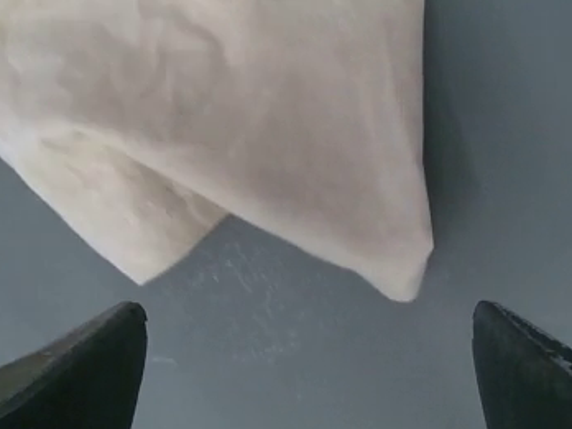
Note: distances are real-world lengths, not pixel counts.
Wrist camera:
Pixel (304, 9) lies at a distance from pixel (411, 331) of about 118 mm.
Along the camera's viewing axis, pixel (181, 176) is 212 mm out.
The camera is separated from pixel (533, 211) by 205 mm.
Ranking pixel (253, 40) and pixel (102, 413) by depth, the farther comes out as pixel (253, 40).
